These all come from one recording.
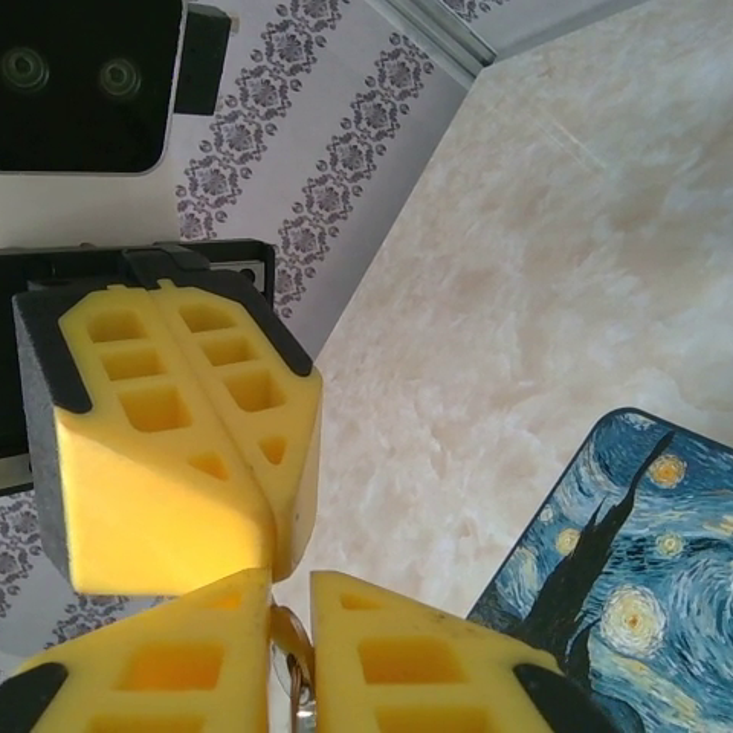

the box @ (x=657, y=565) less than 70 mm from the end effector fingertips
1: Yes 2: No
2: No
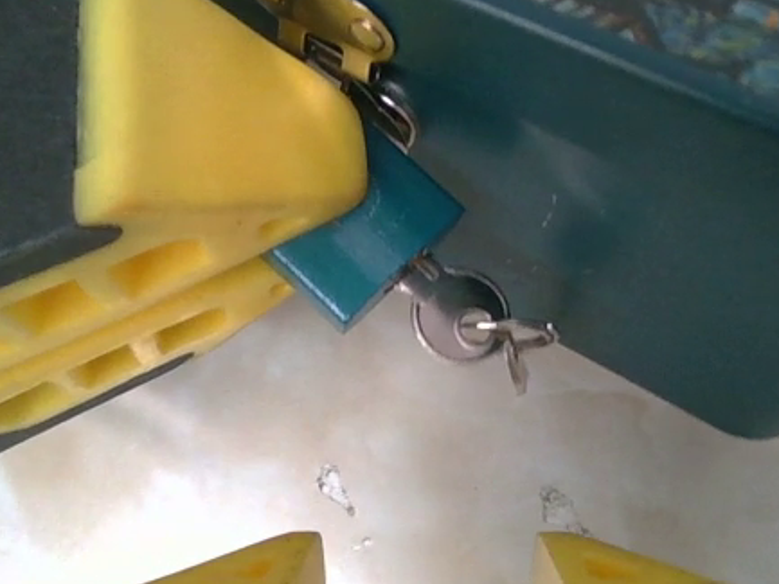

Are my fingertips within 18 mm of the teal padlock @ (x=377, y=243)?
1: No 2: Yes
1: No
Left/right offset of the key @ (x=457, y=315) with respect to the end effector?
right: 4 mm
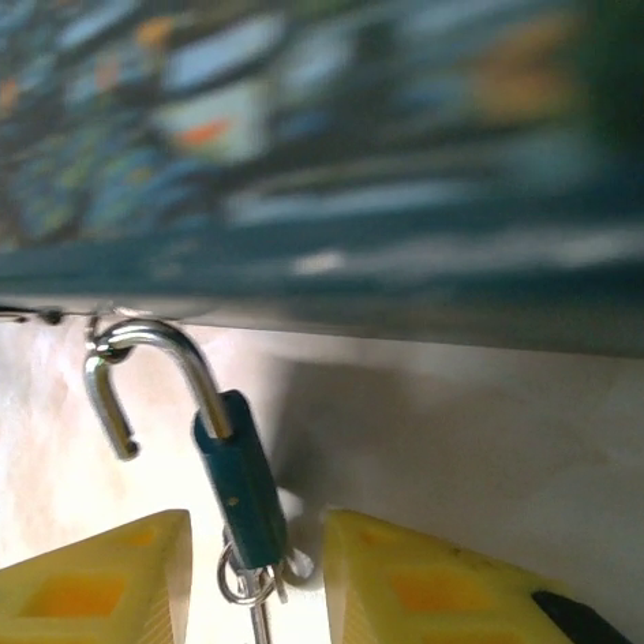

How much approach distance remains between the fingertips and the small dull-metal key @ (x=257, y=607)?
9 mm
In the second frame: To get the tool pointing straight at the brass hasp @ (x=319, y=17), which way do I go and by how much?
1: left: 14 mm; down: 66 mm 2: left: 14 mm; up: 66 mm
2: left: 14 mm; up: 66 mm
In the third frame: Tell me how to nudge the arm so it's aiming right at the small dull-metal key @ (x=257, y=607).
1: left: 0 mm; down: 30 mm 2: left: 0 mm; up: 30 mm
1: left: 0 mm; down: 30 mm
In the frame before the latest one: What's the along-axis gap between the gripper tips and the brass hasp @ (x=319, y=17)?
27 mm
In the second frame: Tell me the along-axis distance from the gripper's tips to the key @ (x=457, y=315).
15 mm
